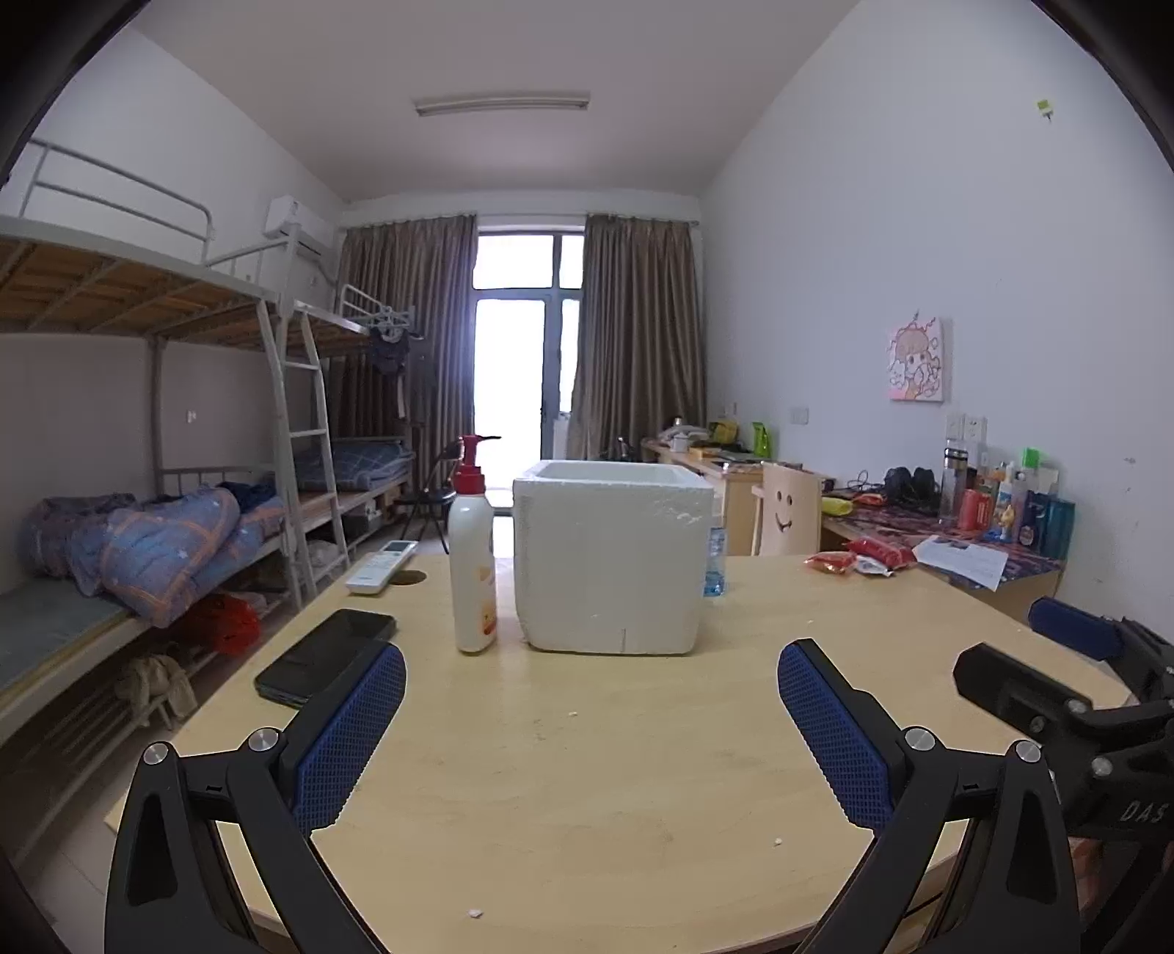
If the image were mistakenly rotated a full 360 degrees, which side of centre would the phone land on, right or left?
Left.

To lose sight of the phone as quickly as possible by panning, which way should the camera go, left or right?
Right.

